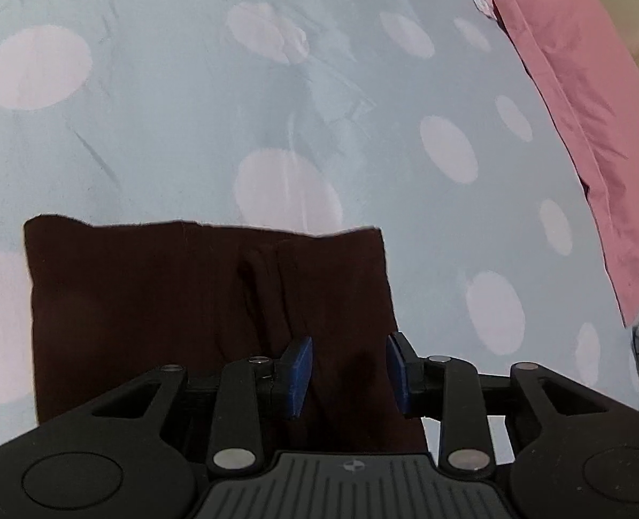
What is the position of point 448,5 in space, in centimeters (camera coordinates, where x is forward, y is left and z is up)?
(46.4, -17.8, 36.3)

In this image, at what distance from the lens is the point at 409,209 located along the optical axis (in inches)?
10.81

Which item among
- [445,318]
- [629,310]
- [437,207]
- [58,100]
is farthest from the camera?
[629,310]

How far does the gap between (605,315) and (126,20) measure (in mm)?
565

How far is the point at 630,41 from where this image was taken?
2.087 ft

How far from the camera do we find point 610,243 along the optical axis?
45.5 cm

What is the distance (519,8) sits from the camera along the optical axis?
0.526 metres

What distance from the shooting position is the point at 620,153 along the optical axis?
0.458 metres

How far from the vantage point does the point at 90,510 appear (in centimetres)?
4.6

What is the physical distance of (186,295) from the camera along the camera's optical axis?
6.13 inches

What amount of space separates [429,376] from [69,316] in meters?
0.127

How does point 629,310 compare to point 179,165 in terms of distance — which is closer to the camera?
point 179,165

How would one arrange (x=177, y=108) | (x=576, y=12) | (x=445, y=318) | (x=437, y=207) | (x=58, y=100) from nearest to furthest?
(x=58, y=100), (x=177, y=108), (x=445, y=318), (x=437, y=207), (x=576, y=12)

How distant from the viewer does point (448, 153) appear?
1.059ft

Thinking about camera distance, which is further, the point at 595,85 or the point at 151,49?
the point at 595,85

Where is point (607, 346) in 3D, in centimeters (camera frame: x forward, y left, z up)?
(37.8, -33.9, -10.7)

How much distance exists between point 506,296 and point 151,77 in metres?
0.304

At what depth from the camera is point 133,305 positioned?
0.140 meters

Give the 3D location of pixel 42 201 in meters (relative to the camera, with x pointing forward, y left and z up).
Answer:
(0.156, 0.134, 0.026)

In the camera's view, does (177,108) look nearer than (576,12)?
Yes

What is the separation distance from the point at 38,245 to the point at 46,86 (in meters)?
0.107

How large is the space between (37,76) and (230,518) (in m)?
0.237
